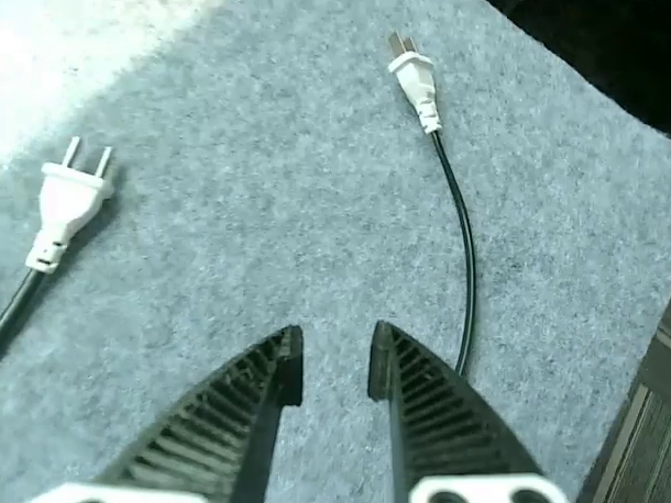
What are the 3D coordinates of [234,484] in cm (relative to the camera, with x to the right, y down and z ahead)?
(-1.6, 3.7, 8.0)

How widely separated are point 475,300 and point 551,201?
0.248 feet

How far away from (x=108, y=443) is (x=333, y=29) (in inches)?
8.77

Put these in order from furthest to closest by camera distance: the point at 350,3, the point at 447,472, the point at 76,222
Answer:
the point at 350,3, the point at 76,222, the point at 447,472

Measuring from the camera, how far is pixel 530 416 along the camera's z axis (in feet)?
0.746

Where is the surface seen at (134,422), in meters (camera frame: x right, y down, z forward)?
(-0.076, 0.065, 0.190)

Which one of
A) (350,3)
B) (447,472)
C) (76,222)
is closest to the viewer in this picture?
(447,472)

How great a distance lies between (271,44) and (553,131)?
0.537 ft

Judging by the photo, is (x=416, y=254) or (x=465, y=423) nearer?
(x=465, y=423)

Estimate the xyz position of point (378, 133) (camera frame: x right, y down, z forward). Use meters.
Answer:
(0.022, -0.061, 0.253)

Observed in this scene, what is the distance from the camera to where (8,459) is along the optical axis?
0.582 ft

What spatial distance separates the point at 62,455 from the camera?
18.2 centimetres

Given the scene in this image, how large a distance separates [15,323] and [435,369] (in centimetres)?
16.3

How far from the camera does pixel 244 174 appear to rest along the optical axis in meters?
0.229

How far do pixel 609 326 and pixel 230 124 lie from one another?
0.214m

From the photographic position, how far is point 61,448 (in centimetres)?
18.2

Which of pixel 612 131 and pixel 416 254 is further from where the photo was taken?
pixel 612 131

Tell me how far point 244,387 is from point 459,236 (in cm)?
16.7

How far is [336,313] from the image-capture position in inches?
8.68

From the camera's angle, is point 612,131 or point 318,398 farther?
point 612,131

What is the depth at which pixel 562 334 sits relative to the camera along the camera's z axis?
0.244 meters

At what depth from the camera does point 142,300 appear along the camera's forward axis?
20.3 centimetres

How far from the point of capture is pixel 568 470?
224 millimetres
